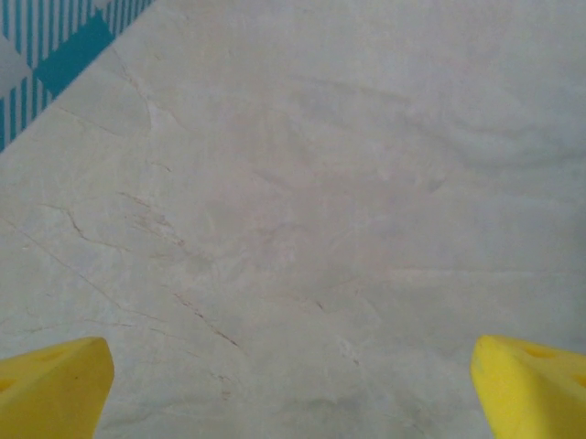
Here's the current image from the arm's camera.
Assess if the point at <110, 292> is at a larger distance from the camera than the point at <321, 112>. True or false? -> false
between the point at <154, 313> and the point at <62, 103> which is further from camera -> the point at <62, 103>
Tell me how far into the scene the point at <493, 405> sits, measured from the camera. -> 3.3 inches
